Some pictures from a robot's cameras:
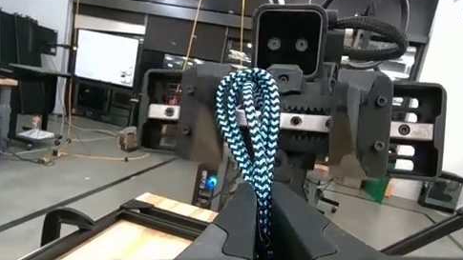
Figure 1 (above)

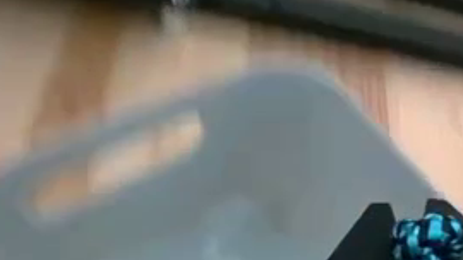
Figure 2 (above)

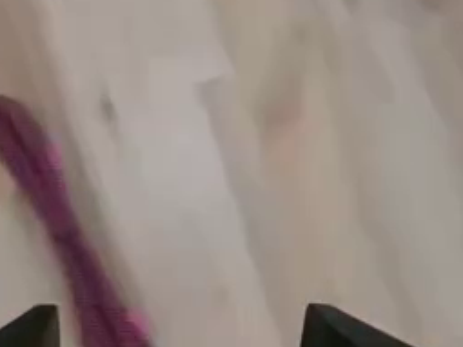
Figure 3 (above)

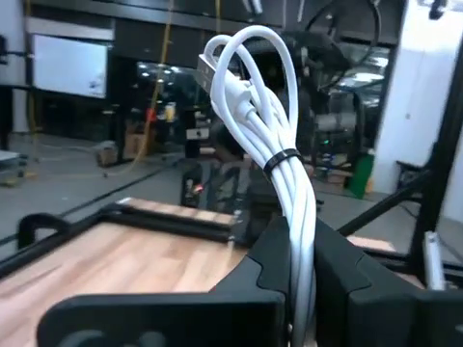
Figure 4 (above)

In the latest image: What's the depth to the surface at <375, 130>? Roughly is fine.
4.4 m
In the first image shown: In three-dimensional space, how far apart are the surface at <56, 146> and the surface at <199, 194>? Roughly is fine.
2.1 m
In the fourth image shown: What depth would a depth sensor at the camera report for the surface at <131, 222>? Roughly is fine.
0.8 m
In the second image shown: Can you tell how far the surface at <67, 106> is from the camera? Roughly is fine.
0.3 m
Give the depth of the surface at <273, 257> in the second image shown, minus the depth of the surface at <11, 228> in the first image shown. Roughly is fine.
-1.8 m
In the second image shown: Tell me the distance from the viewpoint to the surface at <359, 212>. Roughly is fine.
0.2 m
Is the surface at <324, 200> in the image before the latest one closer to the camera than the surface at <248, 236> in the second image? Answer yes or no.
no
